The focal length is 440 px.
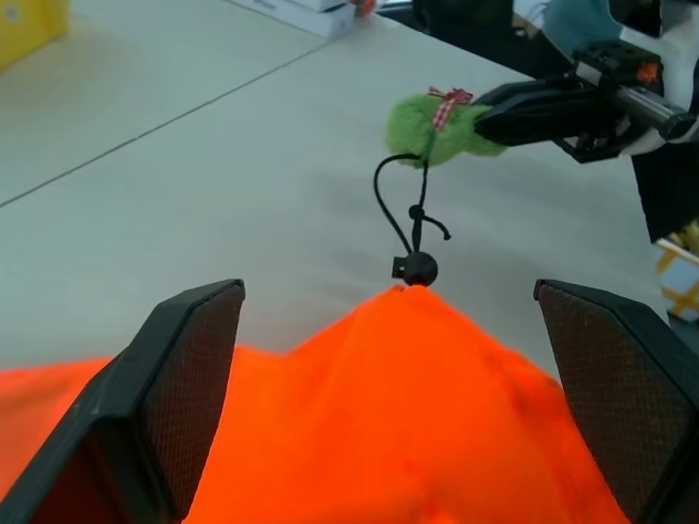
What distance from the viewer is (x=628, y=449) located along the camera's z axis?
0.069 meters

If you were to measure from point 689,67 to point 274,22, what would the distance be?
0.461 m

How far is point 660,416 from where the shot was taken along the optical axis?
6.2cm

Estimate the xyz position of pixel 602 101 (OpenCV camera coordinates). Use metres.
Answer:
(0.139, -0.089, 0.237)

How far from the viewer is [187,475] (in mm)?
70

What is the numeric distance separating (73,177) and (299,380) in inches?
7.58

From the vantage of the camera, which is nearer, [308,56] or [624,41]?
[624,41]

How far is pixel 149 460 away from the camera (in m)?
0.061

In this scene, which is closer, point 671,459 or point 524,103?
point 671,459

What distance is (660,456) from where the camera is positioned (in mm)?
62

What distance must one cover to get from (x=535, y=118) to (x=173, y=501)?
0.244 meters

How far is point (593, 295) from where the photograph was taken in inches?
3.30

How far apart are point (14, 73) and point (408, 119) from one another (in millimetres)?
308

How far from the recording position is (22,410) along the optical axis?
152 mm

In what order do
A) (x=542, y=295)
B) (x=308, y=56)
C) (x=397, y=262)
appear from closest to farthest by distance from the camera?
(x=542, y=295) → (x=397, y=262) → (x=308, y=56)

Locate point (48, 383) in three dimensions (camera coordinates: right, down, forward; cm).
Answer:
(-11.1, 4.5, 16.0)

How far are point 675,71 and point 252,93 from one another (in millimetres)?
311

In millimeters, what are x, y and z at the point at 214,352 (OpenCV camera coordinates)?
(-26, 17, 84)

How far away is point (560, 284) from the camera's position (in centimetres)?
9.6

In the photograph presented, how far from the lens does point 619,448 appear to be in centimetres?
7.2

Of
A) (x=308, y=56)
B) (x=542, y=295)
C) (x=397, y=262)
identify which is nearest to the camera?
(x=542, y=295)

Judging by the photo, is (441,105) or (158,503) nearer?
(158,503)
